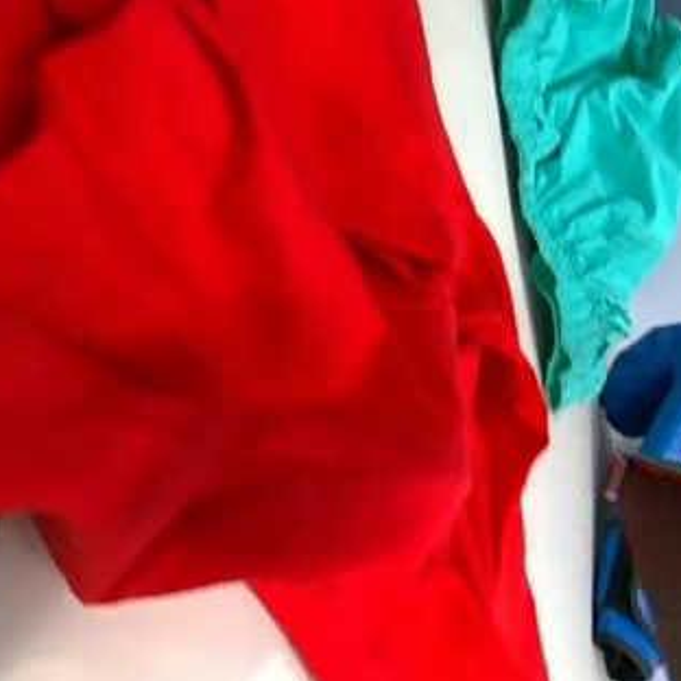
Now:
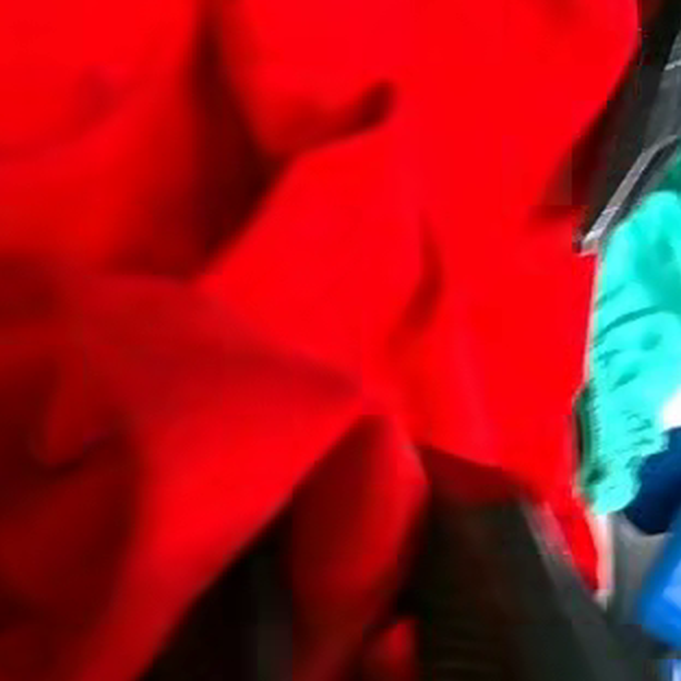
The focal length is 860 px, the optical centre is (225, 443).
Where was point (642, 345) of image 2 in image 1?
[607, 232]
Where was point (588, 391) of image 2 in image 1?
[552, 277]
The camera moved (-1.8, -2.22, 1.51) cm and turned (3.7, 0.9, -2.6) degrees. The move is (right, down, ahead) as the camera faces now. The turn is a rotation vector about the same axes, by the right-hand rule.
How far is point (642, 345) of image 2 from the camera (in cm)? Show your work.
Match in image 1: (607, 232)
Lens distortion: small
With the camera's turn undone = (607, 232) rotated by (-3.7, -0.9, 2.6) degrees = (594, 308)
Parallax in x = 594 − 642 = -48 px
Pixels from centre = 594 − 225 = 369 px
Depth = (focal length × move right − pixels from centre × move ahead) ÷ parallax = (860 × (-1.8) − 369 × 1.51) ÷ (-48) = (-1548 − 557.19) ÷ (-48) = -2105.19 ÷ (-48) = 43.9 cm
